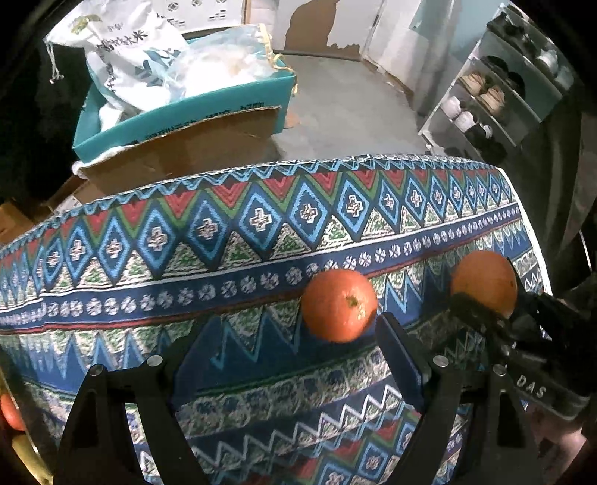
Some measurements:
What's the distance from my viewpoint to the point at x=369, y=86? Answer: 101.4 centimetres
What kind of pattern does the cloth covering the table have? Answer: Geometric diamonds, triangles and zigzags
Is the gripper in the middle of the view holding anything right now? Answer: No, its jaws are open and nothing is held between them.
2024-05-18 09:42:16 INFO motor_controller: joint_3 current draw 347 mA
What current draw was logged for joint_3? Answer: The logged current draw for joint_3 was 347 mA.
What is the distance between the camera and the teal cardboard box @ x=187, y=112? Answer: 24.3 centimetres
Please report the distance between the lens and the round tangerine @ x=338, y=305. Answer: 11.6 centimetres
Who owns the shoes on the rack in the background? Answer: I can't tell from the photo who owns those shoes.
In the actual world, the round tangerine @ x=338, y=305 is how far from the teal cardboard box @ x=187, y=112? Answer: 30.4 centimetres
